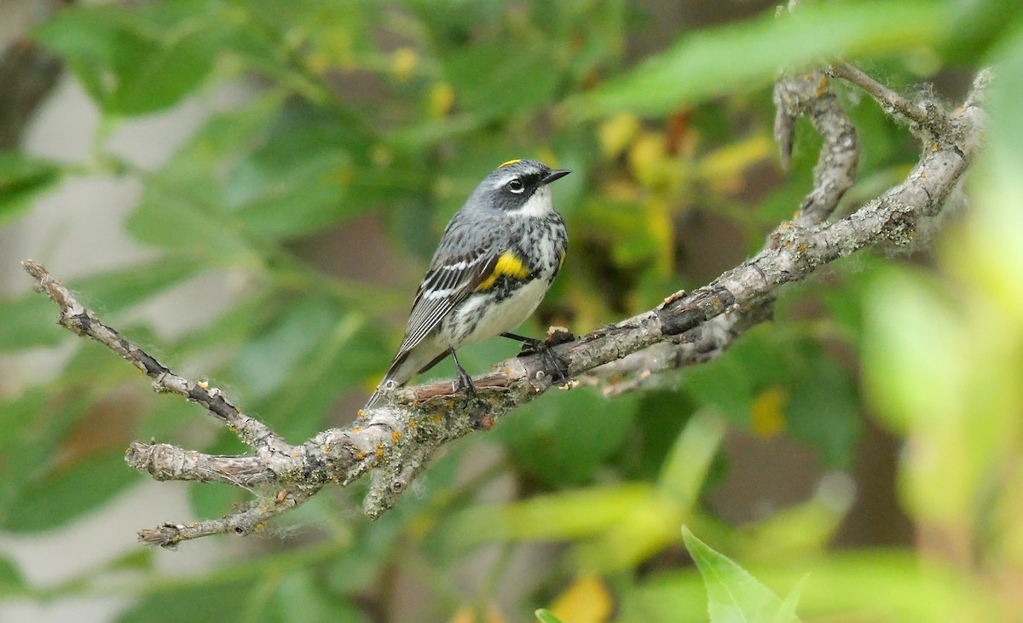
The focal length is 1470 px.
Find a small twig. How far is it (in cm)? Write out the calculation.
Position in the image: (832, 133)
Opposite edges: (803, 74), (829, 215)
Apparent size = sqrt((829 - 803)**2 + (215 - 74)**2) = 143 px
Actual size ~ 6.1 cm
Distance from the camera = focal length * actual size / apparent size = 1470 * 6.1 / 143 = 62.7 cm
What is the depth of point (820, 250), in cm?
55.6
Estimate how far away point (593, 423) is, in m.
0.855
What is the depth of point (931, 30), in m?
0.383
